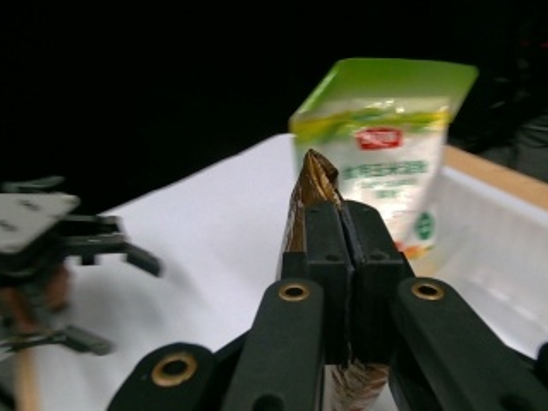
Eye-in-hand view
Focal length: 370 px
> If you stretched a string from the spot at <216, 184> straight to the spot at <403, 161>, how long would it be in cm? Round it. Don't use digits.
thirty centimetres
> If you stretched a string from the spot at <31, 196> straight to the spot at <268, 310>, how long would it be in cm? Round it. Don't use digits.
thirty centimetres
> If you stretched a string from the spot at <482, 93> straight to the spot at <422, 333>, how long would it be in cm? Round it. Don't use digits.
one hundred seventy-two centimetres
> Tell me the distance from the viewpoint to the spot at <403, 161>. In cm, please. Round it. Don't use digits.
thirty centimetres
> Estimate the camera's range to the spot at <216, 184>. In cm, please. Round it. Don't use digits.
fifty-four centimetres
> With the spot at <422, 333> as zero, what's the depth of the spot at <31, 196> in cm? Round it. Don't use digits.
twenty-four centimetres
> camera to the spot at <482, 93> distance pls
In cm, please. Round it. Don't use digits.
one hundred forty-seven centimetres
